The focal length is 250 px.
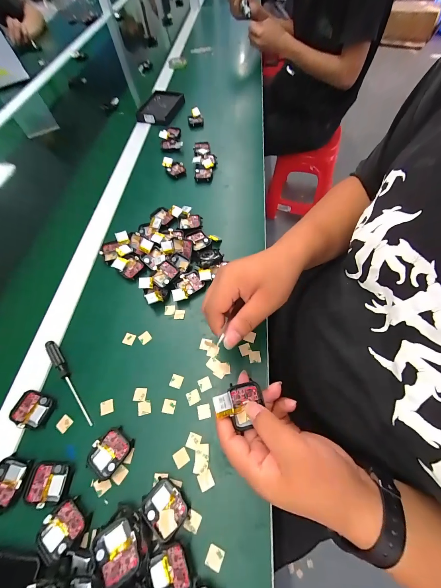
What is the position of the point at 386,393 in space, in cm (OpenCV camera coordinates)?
(15.6, 9.3, 23.1)

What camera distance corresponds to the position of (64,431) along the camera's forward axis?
1.040 feet

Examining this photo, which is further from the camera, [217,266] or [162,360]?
[217,266]

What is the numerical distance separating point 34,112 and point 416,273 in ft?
4.094

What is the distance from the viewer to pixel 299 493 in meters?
0.209

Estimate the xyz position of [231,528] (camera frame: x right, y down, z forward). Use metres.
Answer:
(0.012, 0.238, 0.264)

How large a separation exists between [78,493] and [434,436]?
0.349 metres

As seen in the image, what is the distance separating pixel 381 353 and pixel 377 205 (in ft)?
0.509

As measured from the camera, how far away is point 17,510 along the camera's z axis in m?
0.279

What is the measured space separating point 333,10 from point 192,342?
0.993 metres

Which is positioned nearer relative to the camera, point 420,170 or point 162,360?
point 420,170

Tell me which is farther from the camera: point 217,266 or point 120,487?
point 217,266

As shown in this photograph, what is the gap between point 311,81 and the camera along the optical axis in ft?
2.963

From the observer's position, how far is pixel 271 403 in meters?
0.272

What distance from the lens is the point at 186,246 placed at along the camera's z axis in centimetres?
41.6

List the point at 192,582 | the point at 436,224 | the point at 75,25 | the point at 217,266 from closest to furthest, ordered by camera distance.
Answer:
1. the point at 436,224
2. the point at 192,582
3. the point at 217,266
4. the point at 75,25

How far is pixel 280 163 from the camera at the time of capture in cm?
114.1

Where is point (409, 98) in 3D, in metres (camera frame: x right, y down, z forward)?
(0.212, -0.219, 0.255)

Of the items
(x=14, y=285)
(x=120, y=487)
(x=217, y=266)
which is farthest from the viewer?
(x=14, y=285)

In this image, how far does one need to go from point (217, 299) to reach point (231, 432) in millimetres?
132

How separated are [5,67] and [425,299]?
131.9 centimetres

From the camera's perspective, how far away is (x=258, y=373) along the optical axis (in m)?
0.331

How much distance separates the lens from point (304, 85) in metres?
0.916
